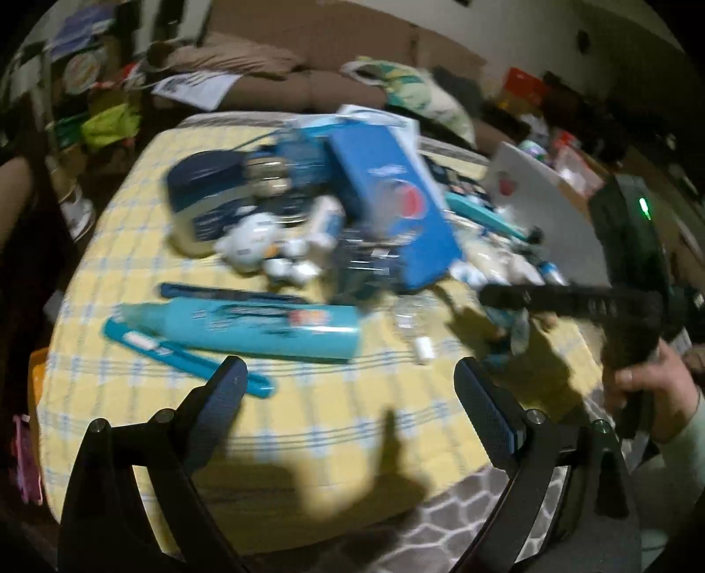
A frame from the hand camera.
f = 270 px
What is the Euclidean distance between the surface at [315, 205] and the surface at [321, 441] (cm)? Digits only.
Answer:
20.1
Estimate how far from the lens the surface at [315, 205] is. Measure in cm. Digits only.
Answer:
25.1
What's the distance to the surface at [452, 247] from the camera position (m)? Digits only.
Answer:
0.234
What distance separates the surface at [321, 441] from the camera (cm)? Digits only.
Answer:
14.0
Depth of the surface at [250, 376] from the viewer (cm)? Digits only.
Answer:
15.0
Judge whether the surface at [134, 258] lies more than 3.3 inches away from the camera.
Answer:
yes
